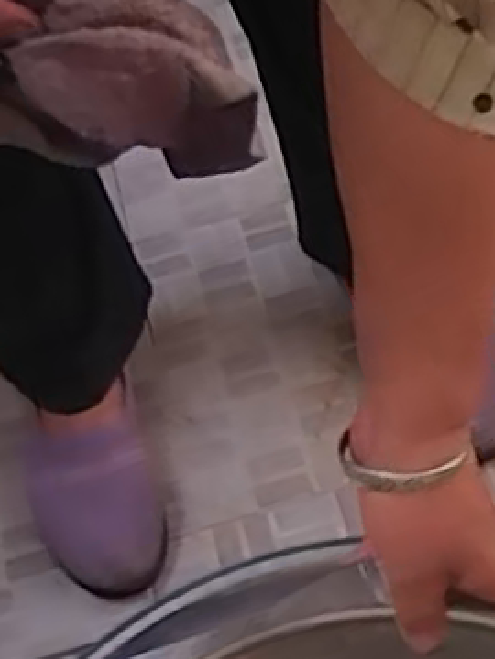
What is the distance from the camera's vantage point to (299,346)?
3.095 ft

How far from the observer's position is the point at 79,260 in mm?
777

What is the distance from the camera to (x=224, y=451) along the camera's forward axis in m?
0.896

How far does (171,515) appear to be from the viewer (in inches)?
33.91

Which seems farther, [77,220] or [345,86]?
[77,220]

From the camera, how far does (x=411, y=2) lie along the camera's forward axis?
0.364 metres

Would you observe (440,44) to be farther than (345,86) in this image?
No

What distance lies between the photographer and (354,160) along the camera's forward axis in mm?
429

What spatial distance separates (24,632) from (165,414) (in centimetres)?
20.4

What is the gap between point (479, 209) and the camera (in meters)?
0.390

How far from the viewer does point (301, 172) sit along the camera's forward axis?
90.7 cm

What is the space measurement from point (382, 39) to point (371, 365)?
14.4cm

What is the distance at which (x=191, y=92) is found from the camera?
496 millimetres

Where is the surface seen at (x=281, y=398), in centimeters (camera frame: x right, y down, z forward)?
(2.9, 5.8, 91.9)

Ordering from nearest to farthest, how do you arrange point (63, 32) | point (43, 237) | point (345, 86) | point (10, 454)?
1. point (345, 86)
2. point (63, 32)
3. point (43, 237)
4. point (10, 454)

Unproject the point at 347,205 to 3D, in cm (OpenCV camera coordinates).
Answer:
(4.2, -5.2, 45.0)

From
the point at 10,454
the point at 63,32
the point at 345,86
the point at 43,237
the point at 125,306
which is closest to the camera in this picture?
the point at 345,86

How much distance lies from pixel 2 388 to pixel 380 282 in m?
0.589

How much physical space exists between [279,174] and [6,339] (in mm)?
339

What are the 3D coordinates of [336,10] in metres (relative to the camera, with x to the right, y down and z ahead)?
(0.032, -0.116, 0.389)

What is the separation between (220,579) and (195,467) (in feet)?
0.336

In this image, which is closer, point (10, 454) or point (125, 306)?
point (125, 306)

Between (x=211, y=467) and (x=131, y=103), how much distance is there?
17.67 inches
